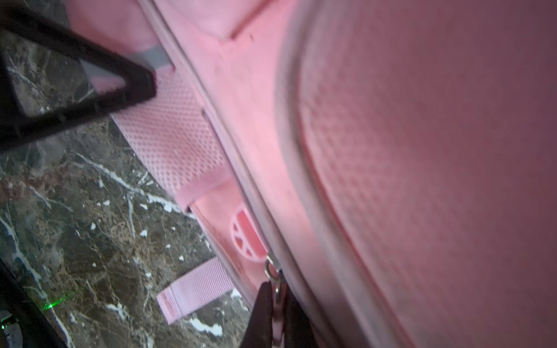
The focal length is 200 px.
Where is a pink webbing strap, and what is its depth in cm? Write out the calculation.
Location: (204, 284)
Edge pixels: (184, 275), (202, 306)
Span in the image = sqrt((202 - 184)^2 + (306 - 275)^2) = 36 px
Actual span: about 2.9 cm
Depth = focal length * actual span / span in the image = 200 * 2.9 / 36 = 16.1 cm
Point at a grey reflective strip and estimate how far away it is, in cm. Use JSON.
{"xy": [153, 58], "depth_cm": 11.1}
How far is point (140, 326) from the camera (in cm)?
18.2
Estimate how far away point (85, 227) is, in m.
0.205
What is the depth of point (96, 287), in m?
0.200
